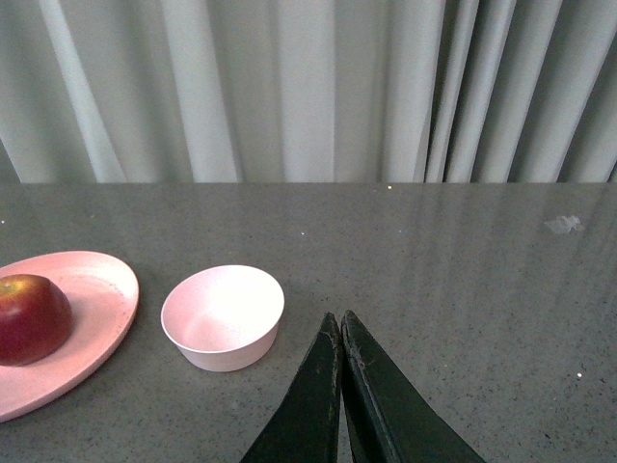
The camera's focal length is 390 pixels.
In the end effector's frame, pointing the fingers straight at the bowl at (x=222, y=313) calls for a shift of 4 inches left and 9 inches down.
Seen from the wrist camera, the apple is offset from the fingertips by 10 inches left.
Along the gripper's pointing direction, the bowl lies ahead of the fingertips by 10 inches.
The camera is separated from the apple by 14 inches.
